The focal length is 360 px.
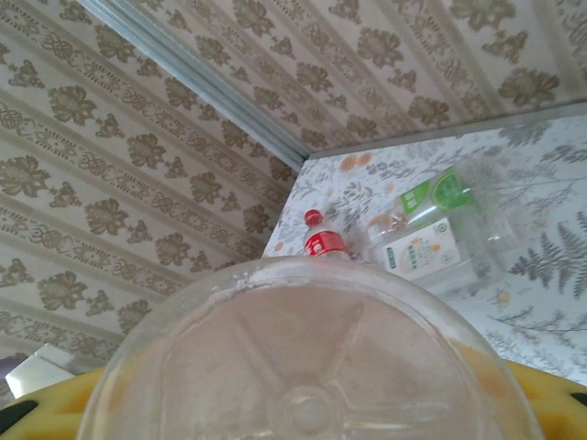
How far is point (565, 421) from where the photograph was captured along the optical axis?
0.179 feet

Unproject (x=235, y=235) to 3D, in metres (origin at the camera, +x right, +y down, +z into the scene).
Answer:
(-0.133, 0.034, 0.785)

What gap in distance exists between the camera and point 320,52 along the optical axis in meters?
0.543

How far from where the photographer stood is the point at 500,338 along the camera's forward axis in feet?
1.167

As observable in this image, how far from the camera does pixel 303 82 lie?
0.625 meters

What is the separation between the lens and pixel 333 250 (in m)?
0.522

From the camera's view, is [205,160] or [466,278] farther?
[205,160]

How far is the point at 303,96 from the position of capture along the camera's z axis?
0.662 meters

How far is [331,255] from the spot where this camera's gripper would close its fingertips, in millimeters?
426

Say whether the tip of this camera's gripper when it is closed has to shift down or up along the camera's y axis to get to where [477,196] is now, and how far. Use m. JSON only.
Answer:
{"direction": "up", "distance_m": 0.062}

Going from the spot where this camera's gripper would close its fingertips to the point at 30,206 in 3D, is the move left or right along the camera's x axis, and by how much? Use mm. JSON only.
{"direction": "left", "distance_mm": 425}

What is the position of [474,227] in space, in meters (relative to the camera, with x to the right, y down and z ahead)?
(0.196, 0.009, 0.391)

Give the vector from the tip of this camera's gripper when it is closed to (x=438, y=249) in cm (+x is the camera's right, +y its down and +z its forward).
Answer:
(15.7, -0.2, 30.2)

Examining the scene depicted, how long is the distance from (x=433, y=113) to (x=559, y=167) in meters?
0.213

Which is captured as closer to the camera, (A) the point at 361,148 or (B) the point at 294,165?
(A) the point at 361,148

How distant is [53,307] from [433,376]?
0.683 m

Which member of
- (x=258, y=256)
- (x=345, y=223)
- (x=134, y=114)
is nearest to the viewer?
(x=345, y=223)

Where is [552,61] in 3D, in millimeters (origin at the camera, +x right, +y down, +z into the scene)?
(292, -180, 403)

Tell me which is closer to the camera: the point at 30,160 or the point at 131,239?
the point at 30,160

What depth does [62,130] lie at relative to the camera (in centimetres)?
58.9

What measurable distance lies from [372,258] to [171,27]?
528mm

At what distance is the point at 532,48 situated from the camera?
0.398m

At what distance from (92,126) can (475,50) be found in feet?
1.972

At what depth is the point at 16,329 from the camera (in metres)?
0.559

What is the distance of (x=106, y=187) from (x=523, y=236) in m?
0.636

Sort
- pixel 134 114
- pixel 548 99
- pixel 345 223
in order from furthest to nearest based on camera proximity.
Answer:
pixel 134 114 > pixel 345 223 > pixel 548 99

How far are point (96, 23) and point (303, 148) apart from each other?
46.0 centimetres
